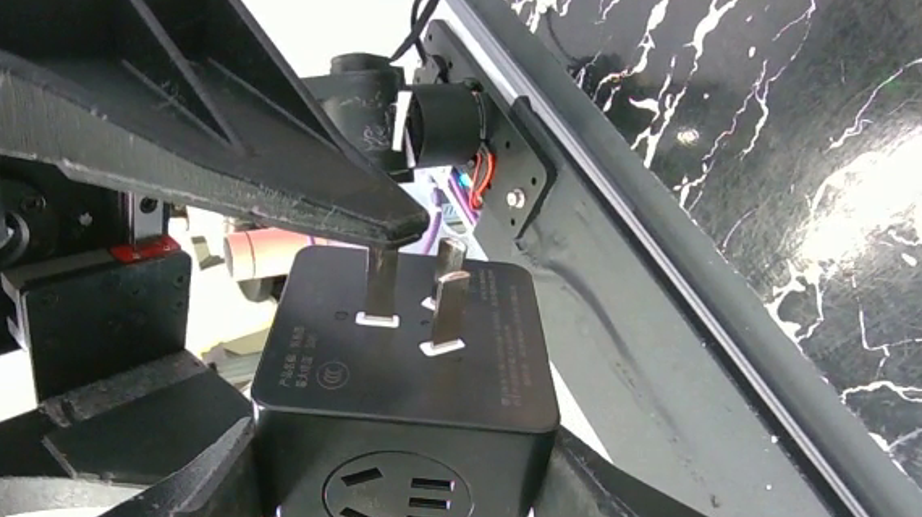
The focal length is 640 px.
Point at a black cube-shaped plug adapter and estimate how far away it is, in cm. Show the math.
Location: (401, 456)
Opposite edges: (256, 406), (556, 431)
Apparent span = sqrt((556 - 256)^2 + (431 - 406)^2) = 301 px
True span: about 5.6 cm
Distance from the camera = focal length * true span / apparent span = 640 * 5.6 / 301 = 11.9 cm
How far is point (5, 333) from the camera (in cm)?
17.6
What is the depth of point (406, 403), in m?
0.119
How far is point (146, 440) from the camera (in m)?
0.173
